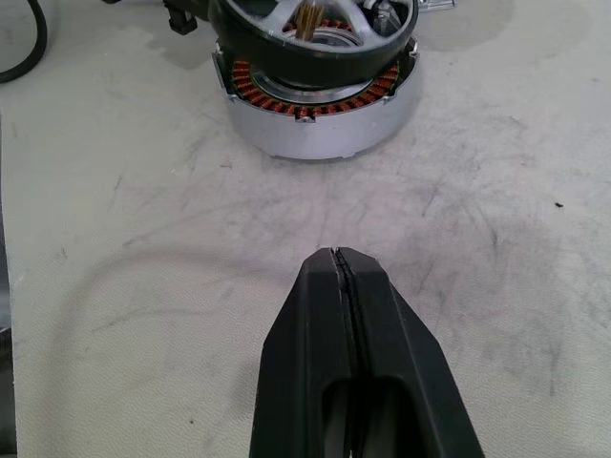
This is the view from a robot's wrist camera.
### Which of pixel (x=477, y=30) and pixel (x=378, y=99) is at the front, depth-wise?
pixel (x=378, y=99)

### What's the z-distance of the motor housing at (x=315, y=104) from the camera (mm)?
157 mm

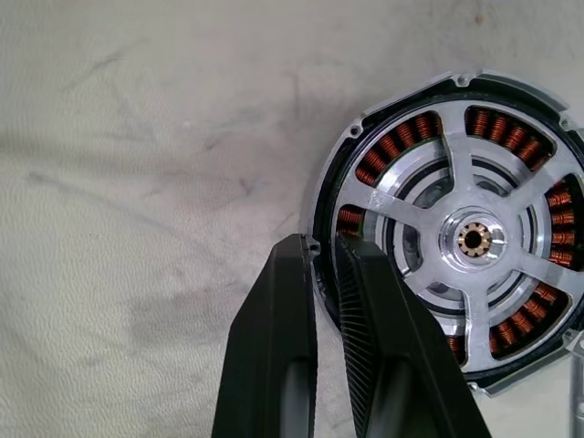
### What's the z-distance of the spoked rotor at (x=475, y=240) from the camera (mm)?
118 mm

